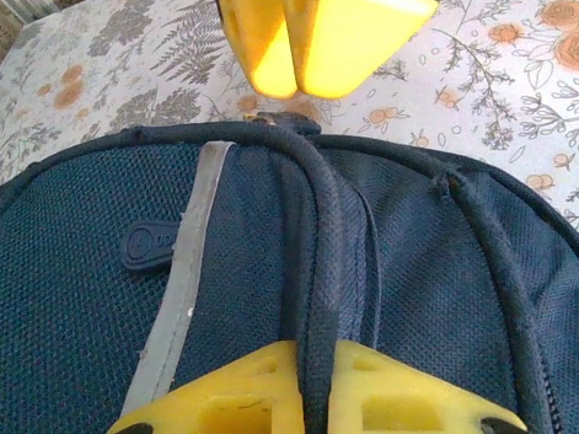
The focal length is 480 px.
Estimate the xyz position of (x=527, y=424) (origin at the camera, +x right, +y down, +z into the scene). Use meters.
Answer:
(0.042, 0.037, 0.084)

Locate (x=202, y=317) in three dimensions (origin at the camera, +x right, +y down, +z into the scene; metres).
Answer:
(-0.019, 0.022, 0.105)

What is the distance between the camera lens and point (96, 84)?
0.517 metres

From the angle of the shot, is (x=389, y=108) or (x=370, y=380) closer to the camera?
(x=370, y=380)

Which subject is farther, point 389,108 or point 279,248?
point 389,108

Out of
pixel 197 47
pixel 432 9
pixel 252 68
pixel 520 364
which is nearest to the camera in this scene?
pixel 520 364

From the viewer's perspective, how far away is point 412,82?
0.334m

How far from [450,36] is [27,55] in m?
0.559

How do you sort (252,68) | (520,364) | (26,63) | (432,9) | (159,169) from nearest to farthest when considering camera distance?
(520,364) → (432,9) → (159,169) → (252,68) → (26,63)

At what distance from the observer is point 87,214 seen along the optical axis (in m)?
0.142

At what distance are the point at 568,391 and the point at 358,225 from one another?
0.184 feet

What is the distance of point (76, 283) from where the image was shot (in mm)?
130

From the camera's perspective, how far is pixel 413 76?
1.105 feet

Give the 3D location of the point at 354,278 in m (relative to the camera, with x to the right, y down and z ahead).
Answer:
(0.013, 0.013, 0.099)

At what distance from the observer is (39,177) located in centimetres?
16.3

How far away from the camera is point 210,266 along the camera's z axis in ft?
0.360

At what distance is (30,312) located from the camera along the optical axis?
130 millimetres

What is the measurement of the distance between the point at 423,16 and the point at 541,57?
232 mm

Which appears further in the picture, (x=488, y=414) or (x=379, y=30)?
(x=379, y=30)

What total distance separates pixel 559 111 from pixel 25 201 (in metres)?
0.279

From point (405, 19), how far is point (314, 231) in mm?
62

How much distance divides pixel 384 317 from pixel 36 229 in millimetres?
110

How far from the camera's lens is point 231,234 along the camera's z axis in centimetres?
11.2
